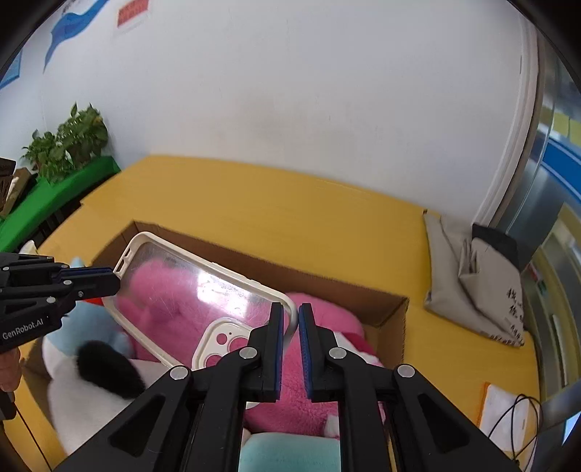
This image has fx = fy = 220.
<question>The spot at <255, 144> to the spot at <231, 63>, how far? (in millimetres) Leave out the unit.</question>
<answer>293</answer>
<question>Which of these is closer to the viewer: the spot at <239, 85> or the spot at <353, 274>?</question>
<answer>spot at <353, 274></answer>
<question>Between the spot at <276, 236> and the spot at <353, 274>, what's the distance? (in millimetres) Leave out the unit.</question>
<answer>171</answer>
